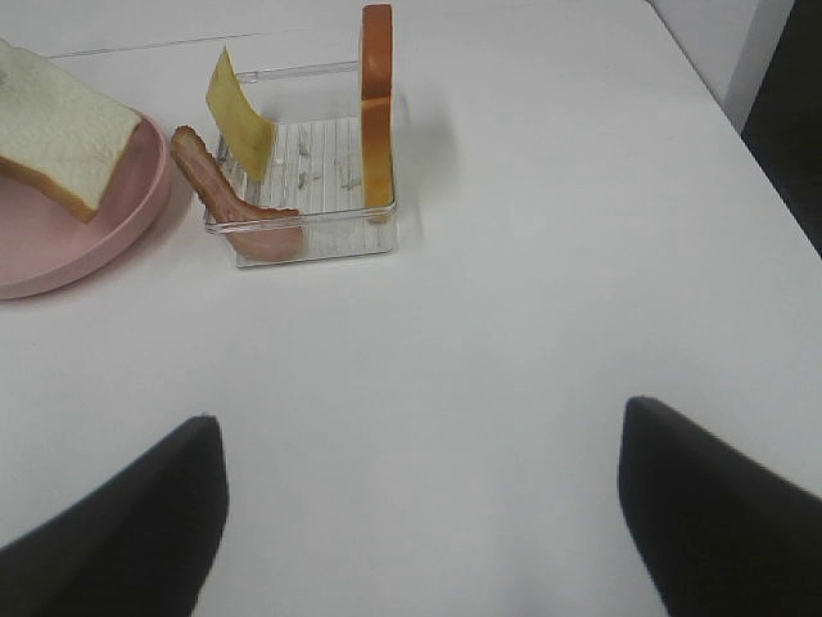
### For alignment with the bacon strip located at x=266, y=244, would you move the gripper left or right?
left

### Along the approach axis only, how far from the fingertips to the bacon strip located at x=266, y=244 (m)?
0.341

